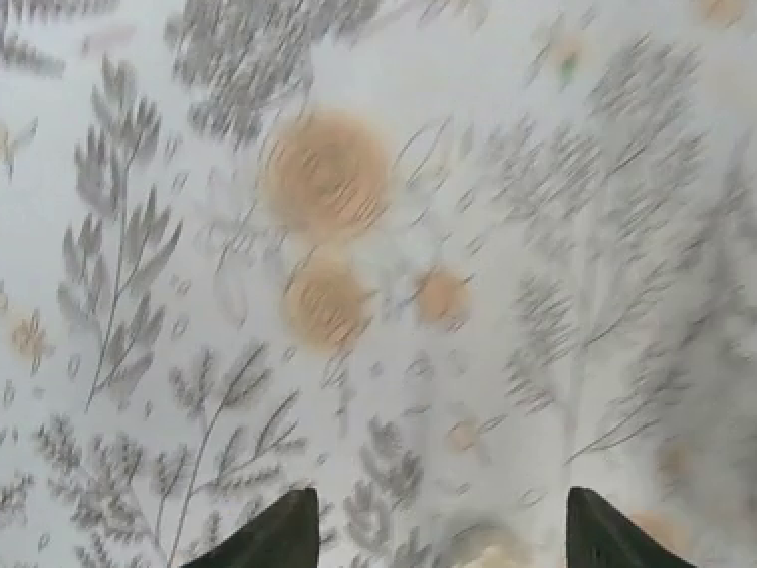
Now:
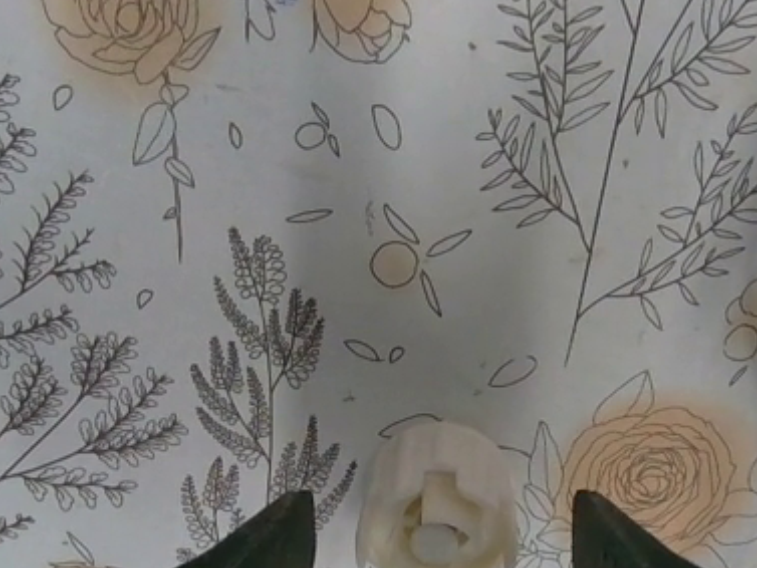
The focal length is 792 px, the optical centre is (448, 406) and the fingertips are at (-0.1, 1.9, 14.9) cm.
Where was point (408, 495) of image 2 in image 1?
out of view
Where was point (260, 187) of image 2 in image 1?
[388, 396]
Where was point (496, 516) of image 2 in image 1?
out of view
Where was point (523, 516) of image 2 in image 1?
out of view
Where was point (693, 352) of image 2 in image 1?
[638, 481]
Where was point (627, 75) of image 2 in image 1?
[584, 331]
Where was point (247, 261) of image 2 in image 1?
[380, 436]
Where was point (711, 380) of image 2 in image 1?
[650, 498]
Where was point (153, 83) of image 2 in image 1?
[336, 345]
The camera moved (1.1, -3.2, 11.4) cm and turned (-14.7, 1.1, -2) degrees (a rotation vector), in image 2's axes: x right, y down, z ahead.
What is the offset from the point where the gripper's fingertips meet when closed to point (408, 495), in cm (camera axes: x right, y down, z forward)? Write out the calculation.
Match in image 1: out of view, so can't triangulate
Estimated depth: about 15.5 cm
Right of the camera = (x - centre x) * depth / focal length = (408 - 448) * 15.5 / 792 = -0.8 cm
Down from the camera = (y - centre y) * depth / focal length = (495 - 406) * 15.5 / 792 = 1.7 cm
From the fingertips = (right, down, depth) - fingertips = (-0.8, 1.7, 15.5) - (-0.1, 1.9, 14.9) = (-0.7, -0.2, 0.6) cm
If I closed now, would that point be between the fingertips? yes
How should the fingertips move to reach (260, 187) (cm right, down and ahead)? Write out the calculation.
Match in image 1: (388, 396)
Lens distortion: small
With the camera's turn undone = (388, 396) rotated by (14.7, -1.1, 2) degrees = (374, 185)
Disparity in x = 374 - 260 = 114 px
Pixels from centre = 374 - 448 = -74 px
Depth = (focal length * move right - pixels from centre * move ahead) / disparity = (792 * 1.1 - (-74) * 11.4) / 114 = (871.2 - (-843.6)) / 114 = 1714.8 / 114 = 15.0 cm
Right of the camera = (x - centre x) * depth / focal length = (260 - 448) * 15.0 / 792 = -3.6 cm
Down from the camera = (y - centre y) * depth / focal length = (187 - 406) * 15.0 / 792 = -4.1 cm
From the fingertips = (right, down, depth) - fingertips = (-3.6, -4.1, 15.0) - (-0.1, 1.9, 14.9) = (-3.5, -6.0, 0.1) cm
If I closed now, would that point be between the fingertips? no
